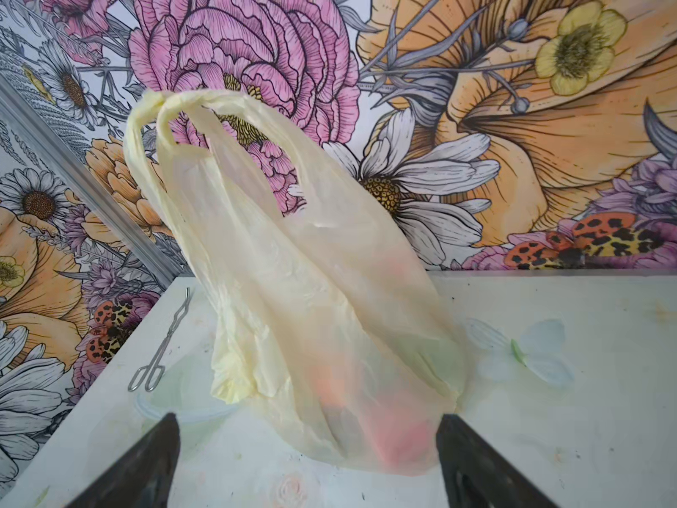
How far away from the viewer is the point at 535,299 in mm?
400

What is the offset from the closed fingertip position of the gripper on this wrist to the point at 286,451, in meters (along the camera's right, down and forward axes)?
(-0.057, 0.182, 0.258)

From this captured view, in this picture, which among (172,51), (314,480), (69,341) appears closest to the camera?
(314,480)

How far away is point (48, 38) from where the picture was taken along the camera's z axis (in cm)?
42.1

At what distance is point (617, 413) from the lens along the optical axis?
29.5 cm

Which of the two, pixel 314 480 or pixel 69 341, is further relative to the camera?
pixel 69 341

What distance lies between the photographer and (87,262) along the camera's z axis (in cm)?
61.8

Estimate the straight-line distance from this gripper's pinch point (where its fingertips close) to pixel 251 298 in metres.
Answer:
0.155

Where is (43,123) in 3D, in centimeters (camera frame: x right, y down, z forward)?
(-61.0, -25.4, 54.1)

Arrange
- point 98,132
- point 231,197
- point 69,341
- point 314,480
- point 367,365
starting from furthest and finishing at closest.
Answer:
point 69,341 → point 98,132 → point 314,480 → point 367,365 → point 231,197

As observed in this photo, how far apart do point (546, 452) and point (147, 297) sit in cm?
86.8

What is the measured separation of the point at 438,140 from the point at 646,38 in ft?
0.542

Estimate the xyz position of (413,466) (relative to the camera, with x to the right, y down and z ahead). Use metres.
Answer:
(0.079, 0.213, 0.304)

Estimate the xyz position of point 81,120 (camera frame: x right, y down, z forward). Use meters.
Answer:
(-0.497, -0.241, 0.514)

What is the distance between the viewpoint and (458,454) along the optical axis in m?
0.081

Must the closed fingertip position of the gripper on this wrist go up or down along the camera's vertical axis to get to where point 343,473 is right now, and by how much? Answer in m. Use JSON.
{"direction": "down", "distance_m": 0.180}

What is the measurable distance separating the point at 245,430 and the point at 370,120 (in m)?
0.428

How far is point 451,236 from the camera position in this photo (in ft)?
1.491

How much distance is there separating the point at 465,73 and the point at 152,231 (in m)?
0.735

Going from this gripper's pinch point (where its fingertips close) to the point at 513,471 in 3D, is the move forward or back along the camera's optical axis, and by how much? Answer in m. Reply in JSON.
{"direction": "back", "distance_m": 0.021}

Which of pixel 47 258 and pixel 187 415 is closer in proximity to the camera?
pixel 187 415

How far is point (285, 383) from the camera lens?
251mm

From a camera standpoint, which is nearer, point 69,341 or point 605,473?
point 605,473

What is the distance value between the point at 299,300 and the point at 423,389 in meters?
0.153

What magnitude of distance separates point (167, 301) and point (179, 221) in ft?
1.960

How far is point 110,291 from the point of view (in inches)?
25.84

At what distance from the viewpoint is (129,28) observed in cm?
37.9
